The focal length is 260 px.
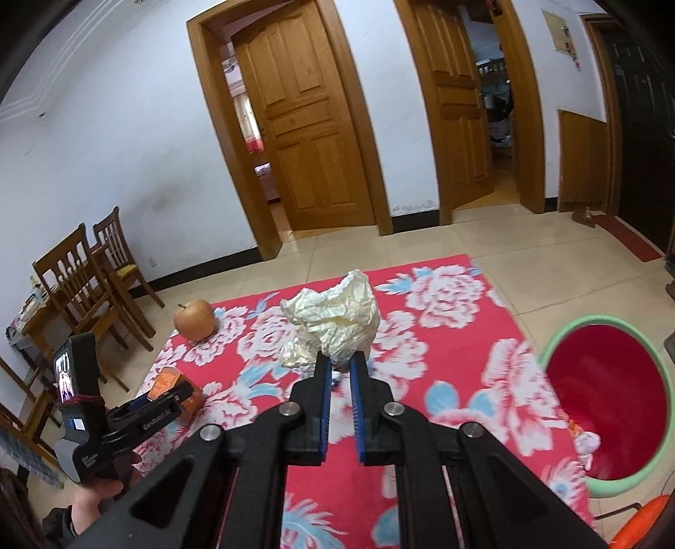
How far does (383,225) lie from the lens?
1.74m

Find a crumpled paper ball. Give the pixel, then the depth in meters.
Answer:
(338,318), 0.126 meters

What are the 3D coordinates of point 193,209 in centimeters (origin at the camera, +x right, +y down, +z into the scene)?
(-109.2, -63.5, 165.7)

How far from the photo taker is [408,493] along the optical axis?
0.04 metres

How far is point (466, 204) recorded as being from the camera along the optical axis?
1945mm

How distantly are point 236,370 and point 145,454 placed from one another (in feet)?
0.60

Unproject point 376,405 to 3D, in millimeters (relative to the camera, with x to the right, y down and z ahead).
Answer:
(13, 38, 82)

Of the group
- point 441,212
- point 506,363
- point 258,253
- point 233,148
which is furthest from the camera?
point 258,253

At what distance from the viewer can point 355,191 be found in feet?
5.96

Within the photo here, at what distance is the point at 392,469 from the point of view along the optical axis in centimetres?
17.4

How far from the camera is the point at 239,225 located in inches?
69.22

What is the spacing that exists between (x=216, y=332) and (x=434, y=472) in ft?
1.35

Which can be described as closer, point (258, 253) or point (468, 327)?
point (468, 327)

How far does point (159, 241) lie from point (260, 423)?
2.35 meters

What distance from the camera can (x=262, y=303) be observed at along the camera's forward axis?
0.42 metres

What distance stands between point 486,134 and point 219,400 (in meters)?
2.60

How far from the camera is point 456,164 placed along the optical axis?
68.09 inches

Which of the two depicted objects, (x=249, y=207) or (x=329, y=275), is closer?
(x=329, y=275)
